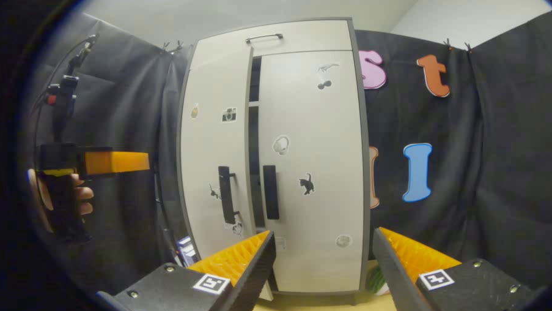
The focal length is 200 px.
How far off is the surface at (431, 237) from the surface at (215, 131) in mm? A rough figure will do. approximately 1137 mm
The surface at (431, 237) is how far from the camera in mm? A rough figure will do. approximately 711 mm
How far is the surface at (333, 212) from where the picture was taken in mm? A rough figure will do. approximately 458 mm
